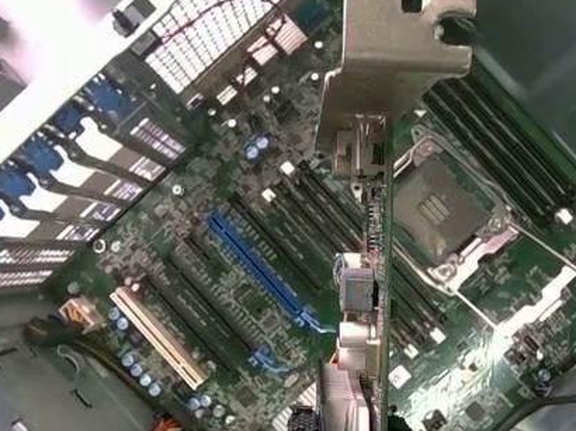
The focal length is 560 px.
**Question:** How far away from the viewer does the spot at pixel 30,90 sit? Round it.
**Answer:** That's 25 cm.

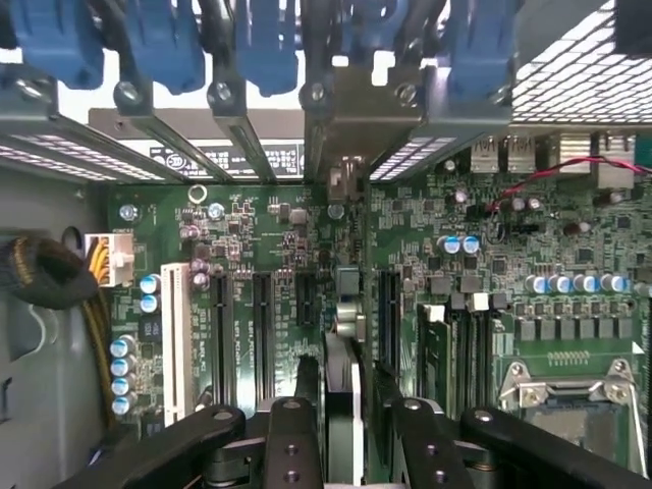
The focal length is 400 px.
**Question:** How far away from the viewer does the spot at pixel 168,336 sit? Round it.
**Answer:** That's 18 cm.

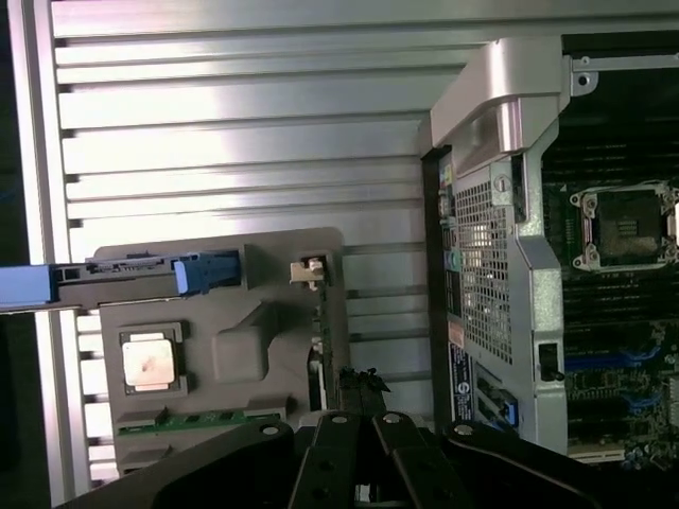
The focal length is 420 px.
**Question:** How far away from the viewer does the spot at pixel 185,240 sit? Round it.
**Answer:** That's 37 cm.

